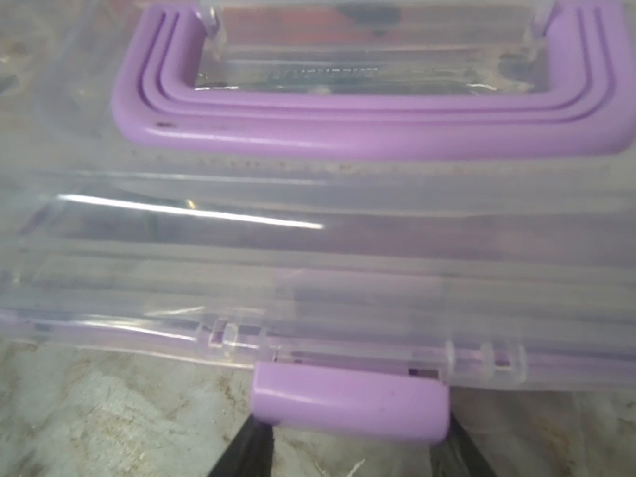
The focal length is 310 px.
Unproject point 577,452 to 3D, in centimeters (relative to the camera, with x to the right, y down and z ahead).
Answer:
(11.6, 8.9, 12.5)

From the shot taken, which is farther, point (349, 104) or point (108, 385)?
point (108, 385)

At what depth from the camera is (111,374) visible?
0.587 ft

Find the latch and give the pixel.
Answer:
(349,408)

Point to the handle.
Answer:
(374, 125)

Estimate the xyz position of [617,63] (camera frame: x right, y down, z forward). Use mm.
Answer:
(70, -38, 66)

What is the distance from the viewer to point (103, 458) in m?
0.160

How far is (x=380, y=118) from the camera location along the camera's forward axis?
0.072 m

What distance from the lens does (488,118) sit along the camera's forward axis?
2.66 inches

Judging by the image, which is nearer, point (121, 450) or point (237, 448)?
point (237, 448)

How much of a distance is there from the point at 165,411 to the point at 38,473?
0.198 ft

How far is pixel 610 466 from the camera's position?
121 millimetres

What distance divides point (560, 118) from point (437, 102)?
2.8cm

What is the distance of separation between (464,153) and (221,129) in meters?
0.059

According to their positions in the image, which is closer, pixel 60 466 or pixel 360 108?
pixel 360 108

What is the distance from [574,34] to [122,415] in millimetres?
228

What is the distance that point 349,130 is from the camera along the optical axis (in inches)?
2.86

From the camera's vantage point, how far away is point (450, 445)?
7.3cm

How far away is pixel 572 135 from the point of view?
0.211 feet
